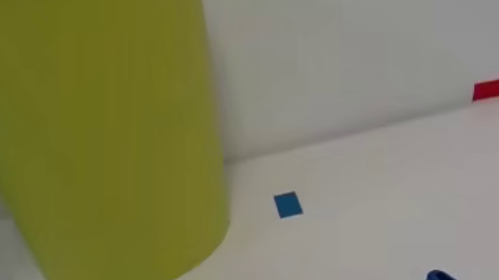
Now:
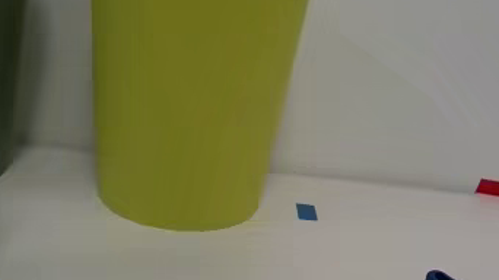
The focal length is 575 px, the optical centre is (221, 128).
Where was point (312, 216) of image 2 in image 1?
[295, 207]
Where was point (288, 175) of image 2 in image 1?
[257, 159]
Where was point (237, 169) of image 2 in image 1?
[185, 198]
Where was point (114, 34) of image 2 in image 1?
out of view
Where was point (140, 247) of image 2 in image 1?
out of view
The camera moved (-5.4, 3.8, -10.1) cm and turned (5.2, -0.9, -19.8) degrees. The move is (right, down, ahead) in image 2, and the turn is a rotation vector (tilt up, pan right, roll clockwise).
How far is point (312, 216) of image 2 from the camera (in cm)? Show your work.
Match in image 1: (295, 207)
Lens distortion: small
With the camera's turn undone = (295, 207) rotated by (-5.2, 0.9, 19.8) degrees = (265, 283)
Parallax in y = 283 - 216 = 67 px
Pixels from centre = 283 - 128 = 155 px
Depth = (focal length * move down - pixels from centre * move ahead) / parallax = (575 * 3.8 - 155 * (-10.1)) / 67 = (2185 - (-1565.5)) / 67 = 3750.5 / 67 = 56.0 cm
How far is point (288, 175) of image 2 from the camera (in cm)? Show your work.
Match in image 1: (257, 159)
Lens distortion: small
With the camera's turn undone = (257, 159) rotated by (-5.2, 0.9, 19.8) degrees = (245, 223)
Parallax in y = 223 - 175 = 48 px
Pixels from centre = 223 - 128 = 95 px
Depth = (focal length * move down - pixels from centre * move ahead) / parallax = (575 * 3.8 - 95 * (-10.1)) / 48 = (2185 - (-959.5)) / 48 = 3144.5 / 48 = 65.5 cm
